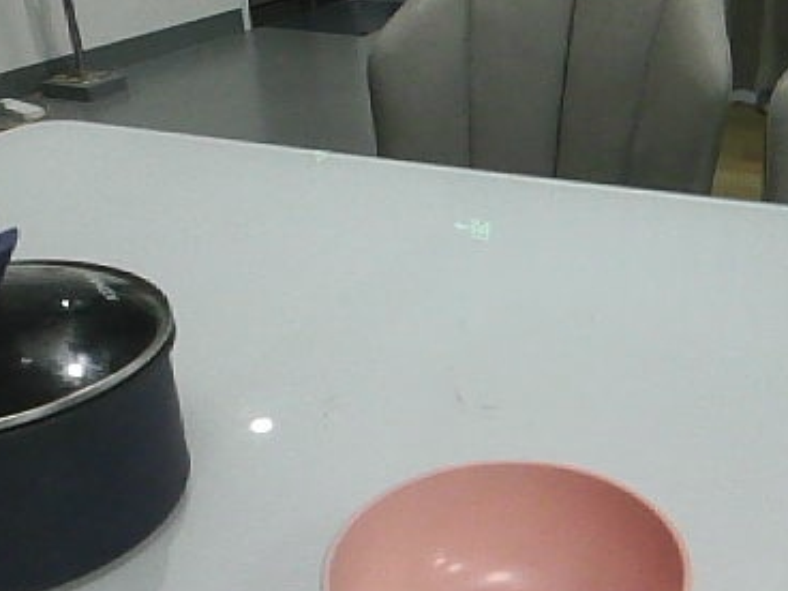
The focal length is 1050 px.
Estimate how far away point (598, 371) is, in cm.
63.1
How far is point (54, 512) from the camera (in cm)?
44.2
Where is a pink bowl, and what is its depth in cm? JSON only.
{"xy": [506, 551], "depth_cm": 44.0}
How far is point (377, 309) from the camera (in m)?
0.707
